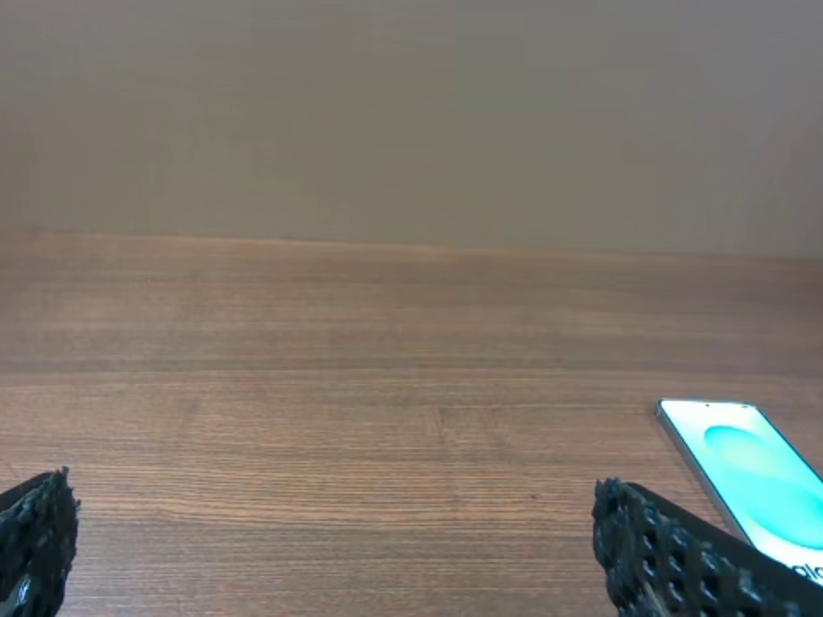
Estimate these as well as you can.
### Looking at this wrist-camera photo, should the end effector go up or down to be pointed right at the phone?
down

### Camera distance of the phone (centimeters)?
around 30.8 centimetres

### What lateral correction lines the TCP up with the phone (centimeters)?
24.6 centimetres to the right

